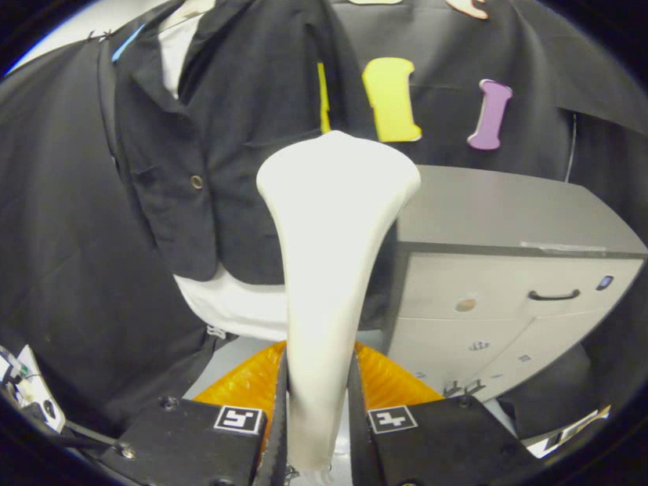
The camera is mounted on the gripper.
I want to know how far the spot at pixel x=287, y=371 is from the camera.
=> Estimated at 4.3 inches.
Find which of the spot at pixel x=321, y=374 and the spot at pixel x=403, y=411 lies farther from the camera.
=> The more distant is the spot at pixel x=321, y=374.
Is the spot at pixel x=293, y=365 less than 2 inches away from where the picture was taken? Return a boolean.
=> False
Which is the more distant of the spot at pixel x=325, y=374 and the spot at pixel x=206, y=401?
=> The spot at pixel x=325, y=374, it's more distant.
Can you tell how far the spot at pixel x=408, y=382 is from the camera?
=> About 3.5 inches.
